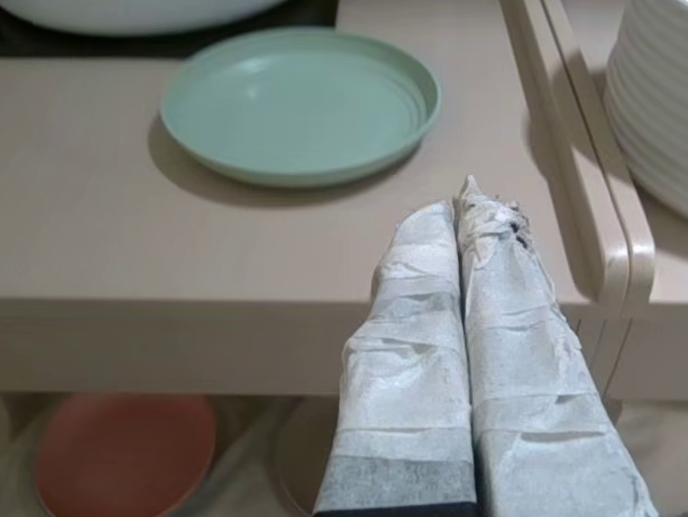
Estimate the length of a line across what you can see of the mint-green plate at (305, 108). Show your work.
True span ≈ 19.2 cm
Endpoints: (161, 108), (438, 108)
Span in pixels = 438 - 161 = 277 px
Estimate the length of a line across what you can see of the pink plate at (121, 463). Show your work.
True span ≈ 18.6 cm
Endpoints: (36, 463), (209, 465)
Span in pixels = √((209 - 36)² + (465 - 463)²) = 173 px
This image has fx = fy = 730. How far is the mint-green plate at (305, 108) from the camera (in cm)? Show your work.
Distance from the camera = focal length · true span / span in pixels = 730 · 19.2 / 277 = 50.6 cm
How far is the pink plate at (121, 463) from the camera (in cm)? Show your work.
Distance from the camera = focal length · true span / span in pixels = 730 · 18.6 / 173 = 78.5 cm
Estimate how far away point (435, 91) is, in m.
0.510
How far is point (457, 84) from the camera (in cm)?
56.4
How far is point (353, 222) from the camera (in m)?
0.447
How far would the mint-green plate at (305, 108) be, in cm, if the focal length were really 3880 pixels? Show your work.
Distance from the camera = focal length · true span / span in pixels = 3880 · 19.2 / 277 = 268.9 cm
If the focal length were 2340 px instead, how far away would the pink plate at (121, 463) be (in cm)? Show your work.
Distance from the camera = focal length · true span / span in pixels = 2340 · 18.6 / 173 = 251.6 cm
